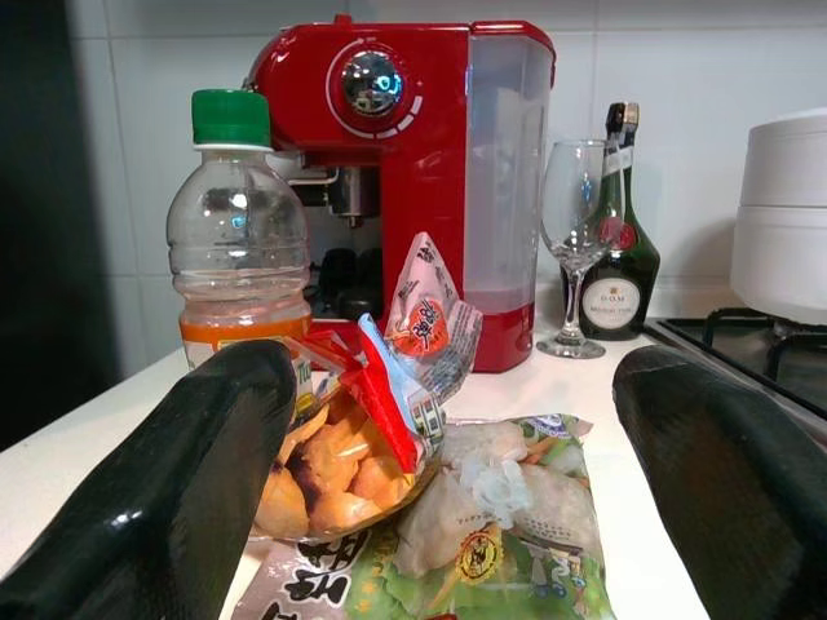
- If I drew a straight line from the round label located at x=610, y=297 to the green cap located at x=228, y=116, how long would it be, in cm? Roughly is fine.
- approx 45 cm
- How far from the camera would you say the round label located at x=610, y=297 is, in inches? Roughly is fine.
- Maybe 22 in.
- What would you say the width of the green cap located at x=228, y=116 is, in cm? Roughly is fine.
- About 2 cm, judging by the image.
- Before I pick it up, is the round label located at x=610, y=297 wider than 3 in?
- No
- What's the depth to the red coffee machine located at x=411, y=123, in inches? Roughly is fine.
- The red coffee machine located at x=411, y=123 sits about 16 in away.
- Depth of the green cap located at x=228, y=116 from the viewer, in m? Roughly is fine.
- Maybe 0.20 m.
